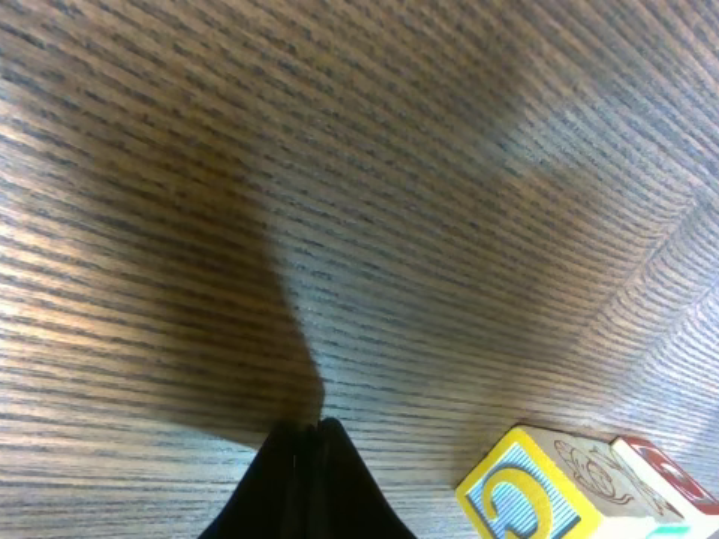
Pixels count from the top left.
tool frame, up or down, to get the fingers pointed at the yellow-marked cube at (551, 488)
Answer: Shift down.
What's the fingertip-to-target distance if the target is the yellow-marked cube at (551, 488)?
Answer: The yellow-marked cube at (551, 488) is 0.065 meters away.
